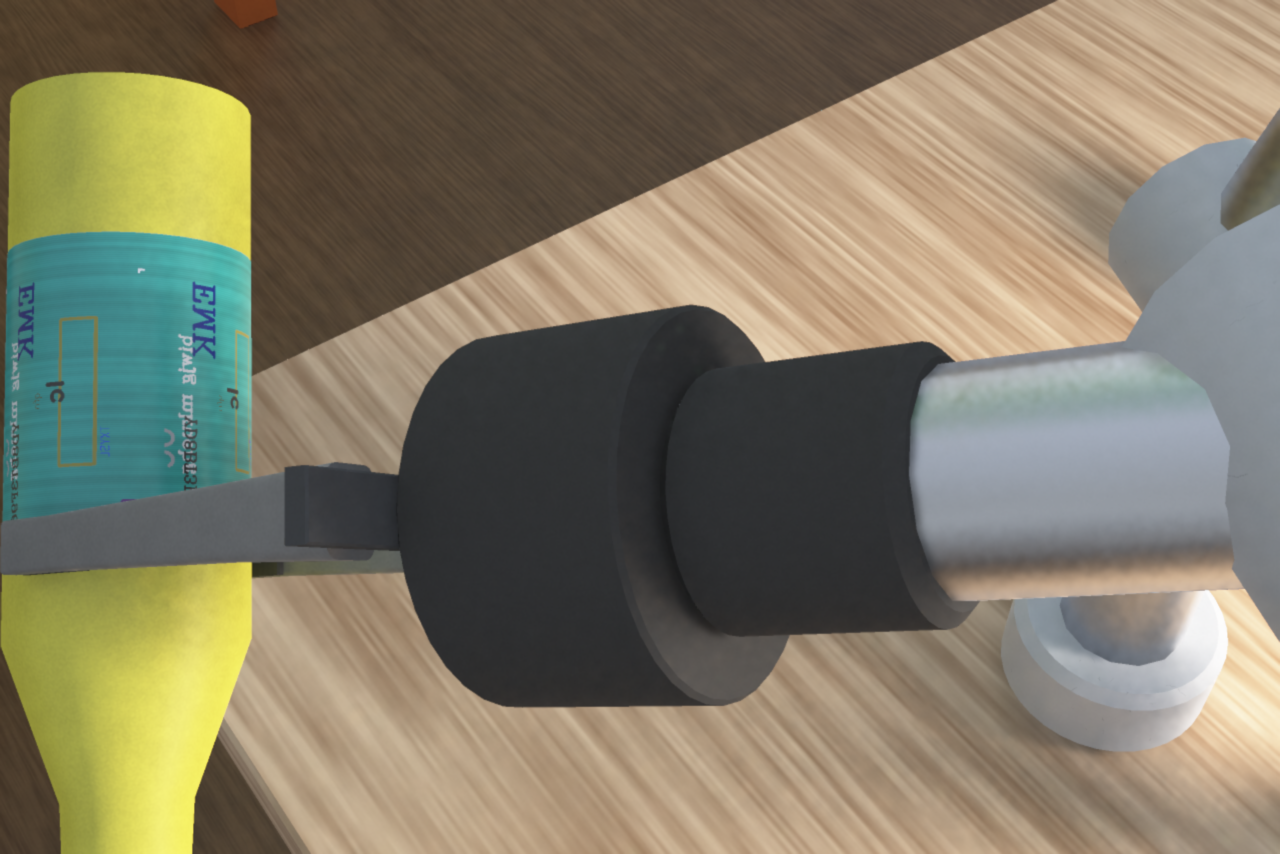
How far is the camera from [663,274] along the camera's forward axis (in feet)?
2.42

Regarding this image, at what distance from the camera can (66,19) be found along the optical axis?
2.16 metres

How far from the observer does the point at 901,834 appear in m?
0.55

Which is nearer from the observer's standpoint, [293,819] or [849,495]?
[849,495]

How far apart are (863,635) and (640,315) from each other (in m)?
0.32

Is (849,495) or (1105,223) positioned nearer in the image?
(849,495)

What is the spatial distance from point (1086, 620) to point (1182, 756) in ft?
0.22

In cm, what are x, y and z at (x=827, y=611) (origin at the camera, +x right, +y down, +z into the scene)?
(3.4, 3.3, 28.9)

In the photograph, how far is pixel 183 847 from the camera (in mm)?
394

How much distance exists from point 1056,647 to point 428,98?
161.8 cm

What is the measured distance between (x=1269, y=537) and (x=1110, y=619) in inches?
12.28

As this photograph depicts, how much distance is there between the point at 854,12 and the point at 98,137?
1.90 metres

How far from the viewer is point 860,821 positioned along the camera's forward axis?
553mm

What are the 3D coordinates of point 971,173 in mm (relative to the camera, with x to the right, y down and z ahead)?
(163, -124, 788)

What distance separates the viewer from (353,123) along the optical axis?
200.8cm

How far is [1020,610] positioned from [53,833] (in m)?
1.04

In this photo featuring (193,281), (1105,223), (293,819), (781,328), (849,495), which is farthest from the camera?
(1105,223)

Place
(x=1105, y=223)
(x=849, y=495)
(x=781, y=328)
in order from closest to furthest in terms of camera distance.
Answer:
(x=849, y=495) < (x=781, y=328) < (x=1105, y=223)

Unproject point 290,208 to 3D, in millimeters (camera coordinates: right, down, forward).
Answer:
(-413, -258, 1898)

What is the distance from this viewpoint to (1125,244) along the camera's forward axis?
0.46 metres

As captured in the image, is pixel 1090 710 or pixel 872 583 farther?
pixel 1090 710

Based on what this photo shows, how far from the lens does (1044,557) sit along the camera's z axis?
26.8 centimetres

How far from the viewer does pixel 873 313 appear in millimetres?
721
